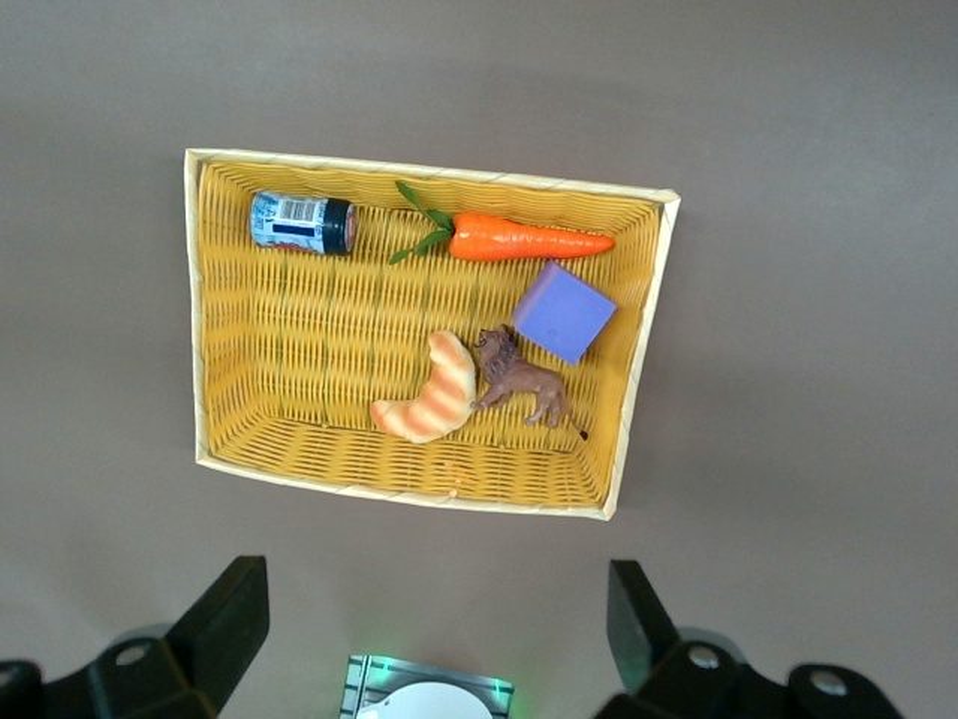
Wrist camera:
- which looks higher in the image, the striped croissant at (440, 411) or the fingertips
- The striped croissant at (440, 411).
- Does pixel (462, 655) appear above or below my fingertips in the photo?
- Below.
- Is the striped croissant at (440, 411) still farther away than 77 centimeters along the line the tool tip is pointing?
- No.
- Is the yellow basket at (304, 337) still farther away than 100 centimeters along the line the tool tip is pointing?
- No.
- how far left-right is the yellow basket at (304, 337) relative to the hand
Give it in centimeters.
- Left by 15.4 centimeters.
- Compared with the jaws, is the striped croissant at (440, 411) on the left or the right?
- Left.
